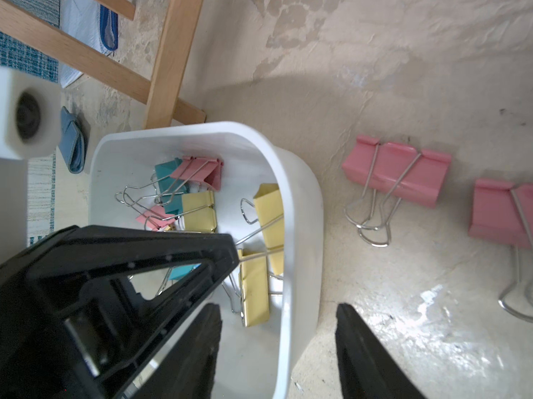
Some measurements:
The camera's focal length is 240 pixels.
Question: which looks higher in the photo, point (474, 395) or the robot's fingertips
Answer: The robot's fingertips

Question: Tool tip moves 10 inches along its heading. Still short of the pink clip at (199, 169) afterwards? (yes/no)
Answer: No

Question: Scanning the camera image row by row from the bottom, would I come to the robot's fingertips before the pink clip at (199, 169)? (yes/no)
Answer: Yes

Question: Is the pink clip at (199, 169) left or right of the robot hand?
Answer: Left

